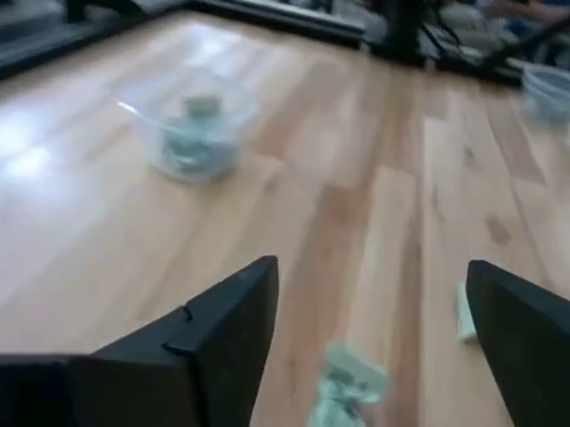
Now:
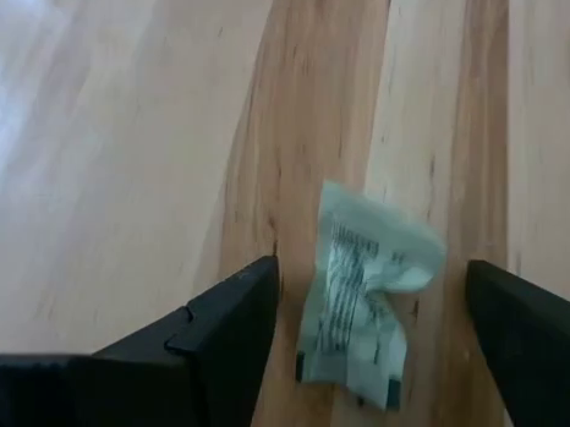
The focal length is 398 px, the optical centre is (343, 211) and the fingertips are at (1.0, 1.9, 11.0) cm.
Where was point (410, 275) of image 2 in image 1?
[369, 397]
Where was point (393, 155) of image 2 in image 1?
[360, 331]
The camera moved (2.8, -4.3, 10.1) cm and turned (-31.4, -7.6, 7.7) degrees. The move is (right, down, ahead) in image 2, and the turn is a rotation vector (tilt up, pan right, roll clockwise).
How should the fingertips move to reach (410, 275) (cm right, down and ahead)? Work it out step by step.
Same point in image 1: (369, 397)
Lens distortion: small
With the camera's turn undone = (369, 397) rotated by (31.4, 7.6, -7.7) degrees = (428, 160)
Parallax in y = 160 - 275 = -115 px
Pixels from centre = 160 - 211 = -51 px
Depth = (focal length × move down - pixels from centre × move ahead) / parallax = (398 × (-4.3) - (-51) × 10.1) / (-115) = (-1711.4 - (-515.1)) / (-115) = -1196.3 / (-115) = 10.4 cm
Right of the camera = (x - centre x) × depth / focal length = (410 - 343) × 10.4 / 398 = 1.8 cm
Down from the camera = (y - centre y) × depth / focal length = (275 - 211) × 10.4 / 398 = 1.7 cm
From the fingertips = (right, down, depth) - fingertips = (1.8, 1.7, 10.4) - (1.0, 1.9, 11.0) = (0.8, -0.2, -0.6) cm
Between the fingers? yes
